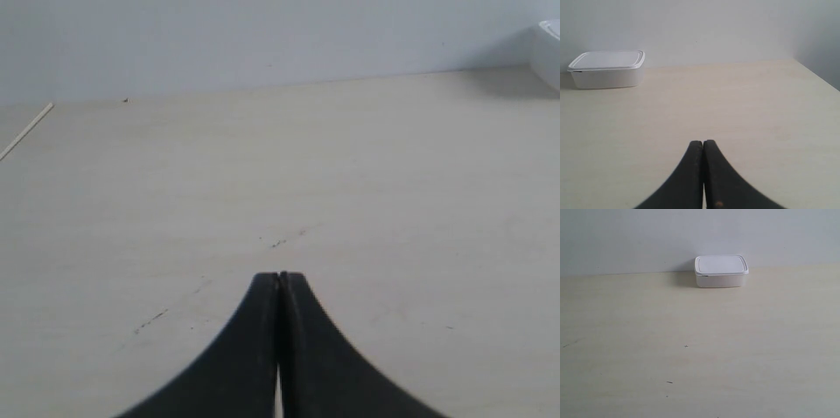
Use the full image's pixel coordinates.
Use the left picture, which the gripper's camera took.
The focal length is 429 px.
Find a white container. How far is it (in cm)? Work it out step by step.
Location: (549, 53)
Endpoints: (544, 21), (544, 81)
Apparent size = 81 − 21 = 60 px
Physical size ≈ 8.4 cm
Depth = focal length × physical size ÷ apparent size = 429 × 8.4 ÷ 60 = 60.1 cm
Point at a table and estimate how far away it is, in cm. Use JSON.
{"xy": [263, 174], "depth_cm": 47.7}
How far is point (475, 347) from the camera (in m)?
0.285
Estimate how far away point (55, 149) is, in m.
0.574
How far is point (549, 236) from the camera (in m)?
0.360
